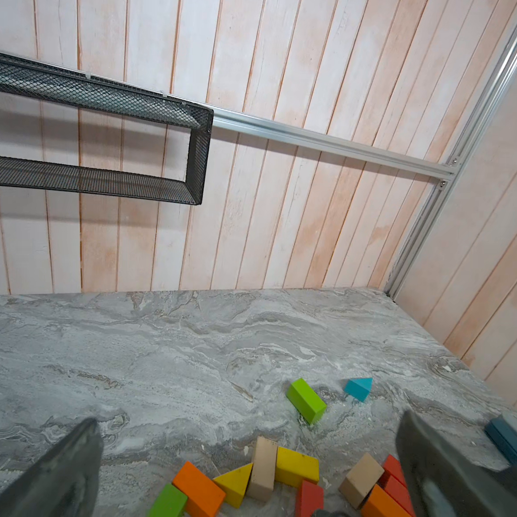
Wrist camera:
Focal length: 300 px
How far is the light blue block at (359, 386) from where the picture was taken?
53.3 cm
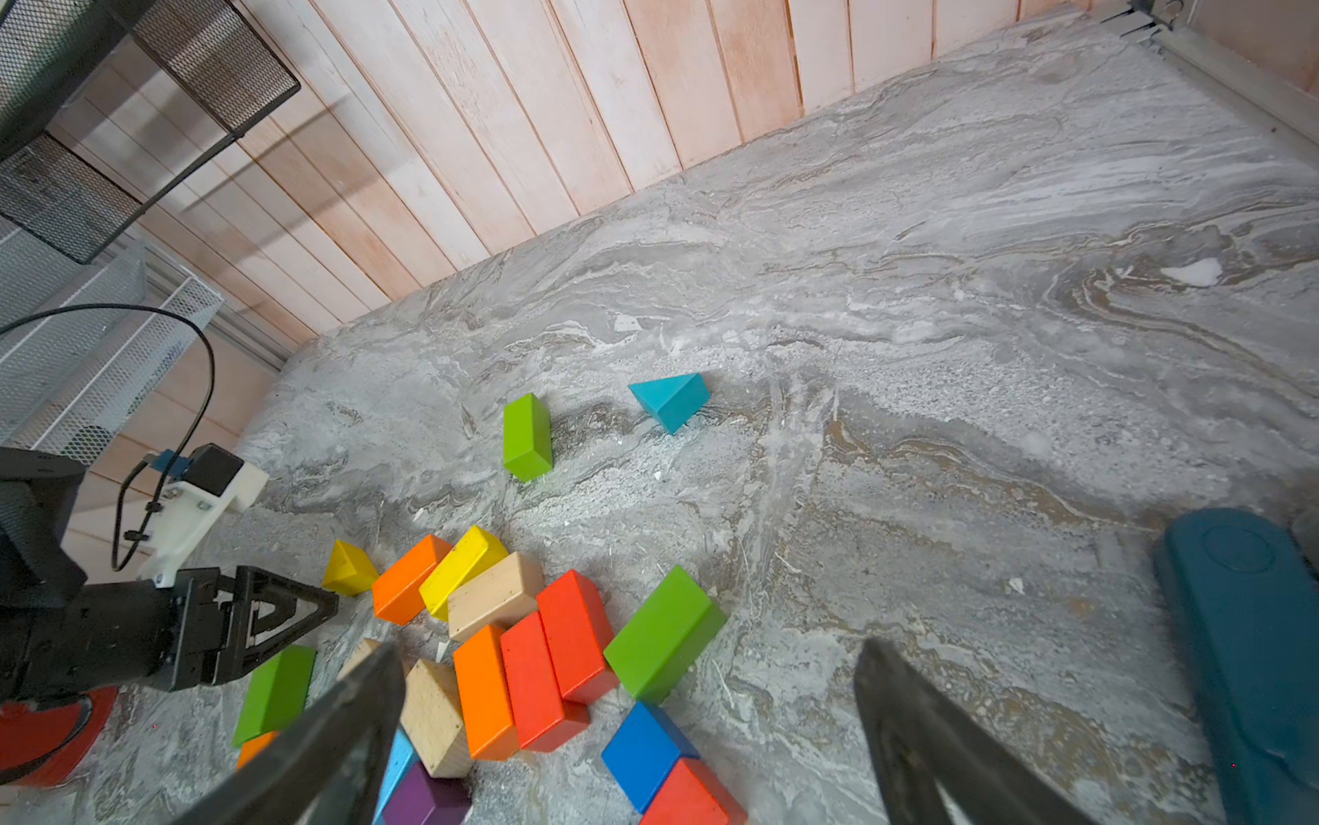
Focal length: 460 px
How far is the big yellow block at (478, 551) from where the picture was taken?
33.3 cm
